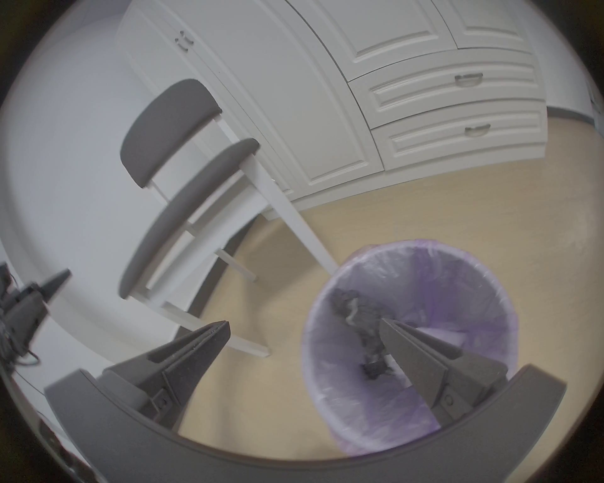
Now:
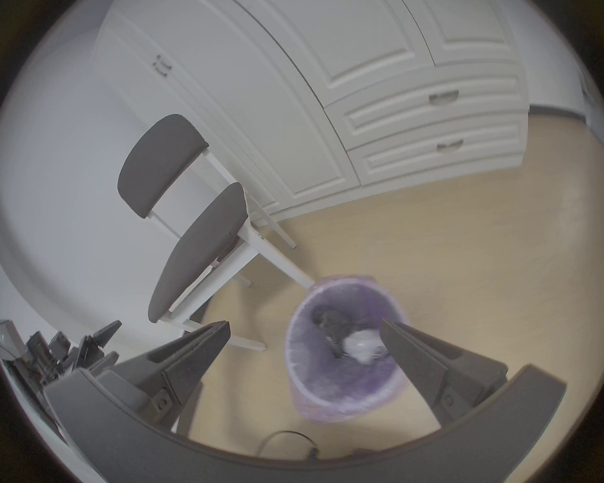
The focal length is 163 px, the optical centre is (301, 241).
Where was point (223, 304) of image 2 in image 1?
[224, 301]
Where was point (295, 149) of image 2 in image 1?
[315, 128]
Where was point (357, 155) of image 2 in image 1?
[382, 135]
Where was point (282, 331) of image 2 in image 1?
[290, 333]
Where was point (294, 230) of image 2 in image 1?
[308, 221]
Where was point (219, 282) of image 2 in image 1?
[211, 248]
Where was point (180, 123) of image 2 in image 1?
[193, 86]
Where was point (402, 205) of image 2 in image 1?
[431, 191]
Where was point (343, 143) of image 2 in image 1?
[368, 121]
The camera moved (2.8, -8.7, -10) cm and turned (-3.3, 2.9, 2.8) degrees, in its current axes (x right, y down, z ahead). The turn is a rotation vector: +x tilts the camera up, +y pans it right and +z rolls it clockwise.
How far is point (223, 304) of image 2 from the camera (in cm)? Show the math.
Match in image 1: (224, 301)
Lens distortion: too large to triangulate
Estimated depth ≈ 89.2 cm
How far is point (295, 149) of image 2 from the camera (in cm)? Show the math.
Match in image 1: (315, 128)
Lens distortion: too large to triangulate
Estimated depth ≈ 62.7 cm
